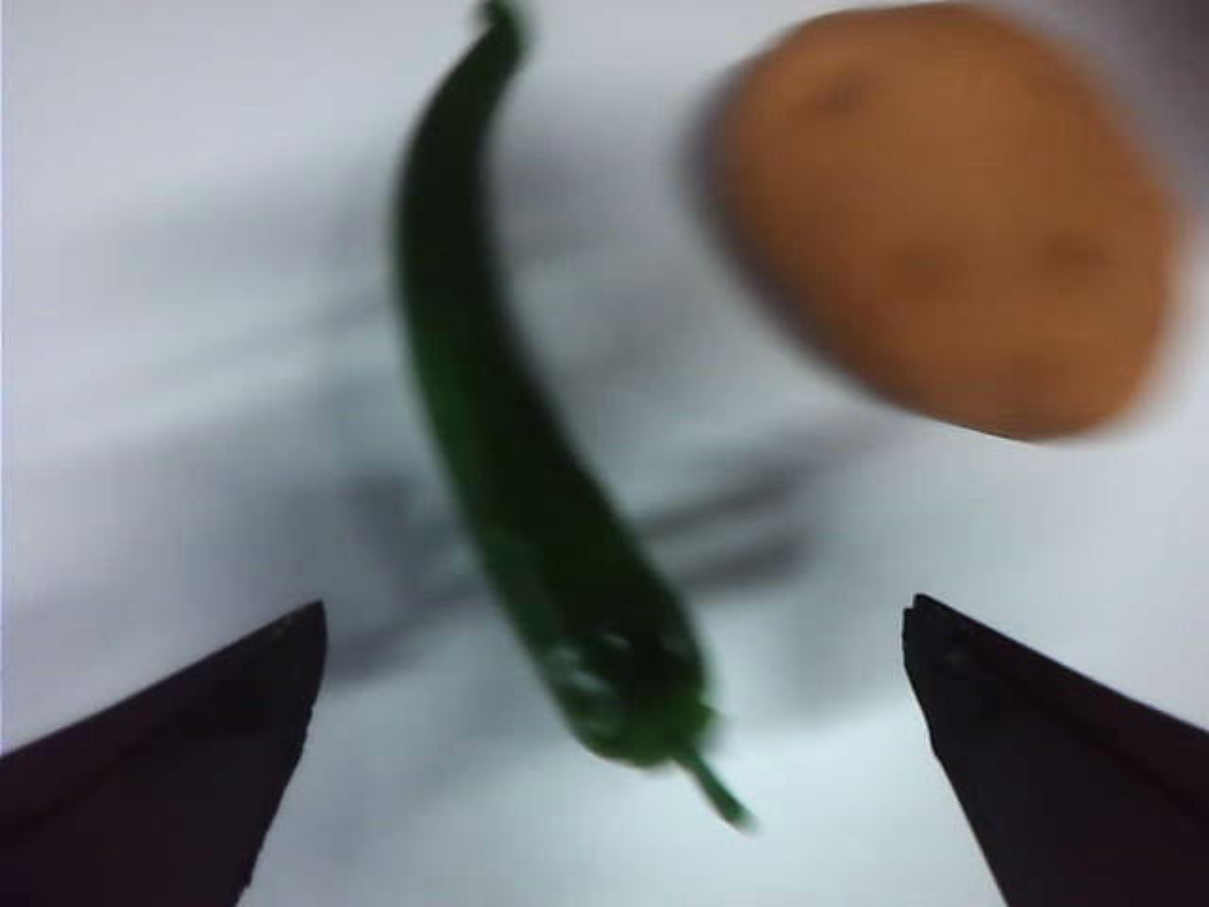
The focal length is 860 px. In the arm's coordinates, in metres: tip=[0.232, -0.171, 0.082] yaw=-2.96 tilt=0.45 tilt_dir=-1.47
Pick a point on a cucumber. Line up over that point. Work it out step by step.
Cucumber: at (541, 501)
Where the gripper would land: (614, 615)
Offset right in the picture ≈ -0.013 m
Offset up in the picture ≈ 0.021 m
Picture right, in the arm's axes = (cos(yaw), sin(yaw)) = (cos(-2.96), sin(-2.96)) = (-0.984, -0.181)
Picture up, in the arm's axes = (-sin(yaw), cos(yaw)) = (0.181, -0.984)
Move = offset right · picture right + offset up · picture up = -0.013 · (-0.984, -0.181) + 0.021 · (0.181, -0.984) = (0.017, -0.018) m
Target = tip + move = (0.232, -0.171) + (0.017, -0.018) = (0.249, -0.189) m
Distance to move = √(0.017² + (-0.018)²) = 0.025 m
Already lined up (within 0.02 m)? 0.025 ≥ 0.02, so no
